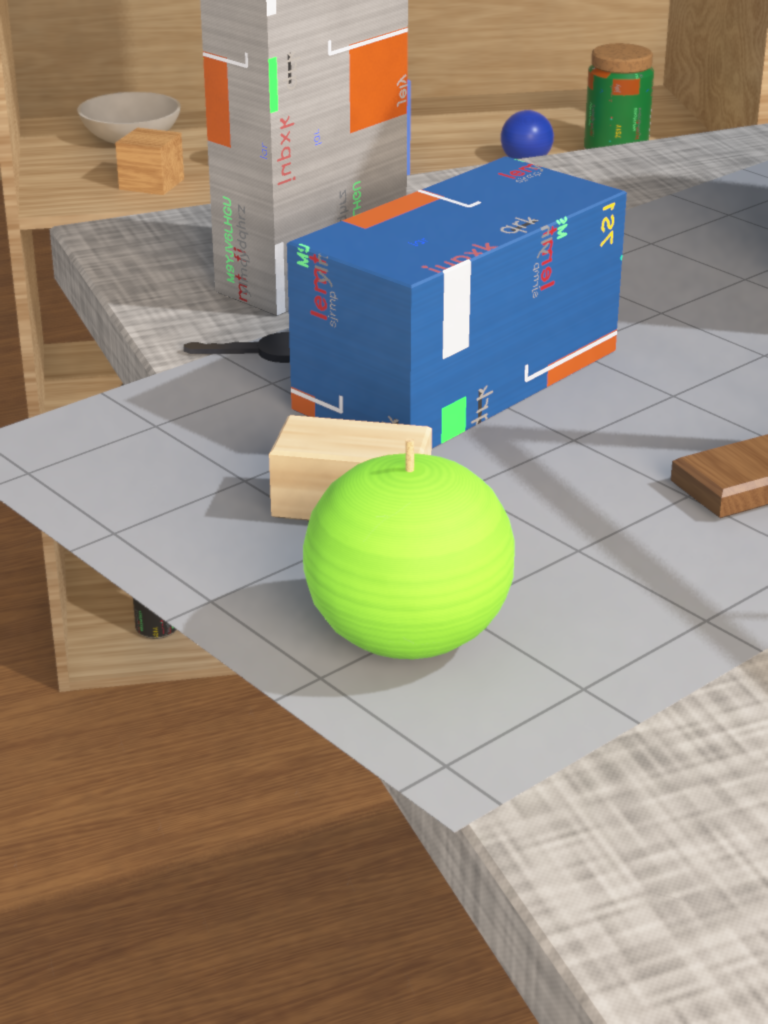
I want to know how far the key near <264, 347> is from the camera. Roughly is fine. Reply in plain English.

Looks like 30in.

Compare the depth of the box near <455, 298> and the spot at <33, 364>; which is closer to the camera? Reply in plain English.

The nearer one is the box near <455, 298>.

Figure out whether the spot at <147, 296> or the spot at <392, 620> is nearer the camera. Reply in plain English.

Should be the spot at <392, 620>.

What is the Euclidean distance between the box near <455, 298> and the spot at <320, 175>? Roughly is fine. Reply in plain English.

About 6in apart.

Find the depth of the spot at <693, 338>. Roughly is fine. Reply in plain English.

Around 30in.

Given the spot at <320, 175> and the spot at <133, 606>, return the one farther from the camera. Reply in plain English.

I think the spot at <133, 606>.

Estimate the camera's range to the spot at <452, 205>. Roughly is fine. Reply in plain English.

I'd say 28in.

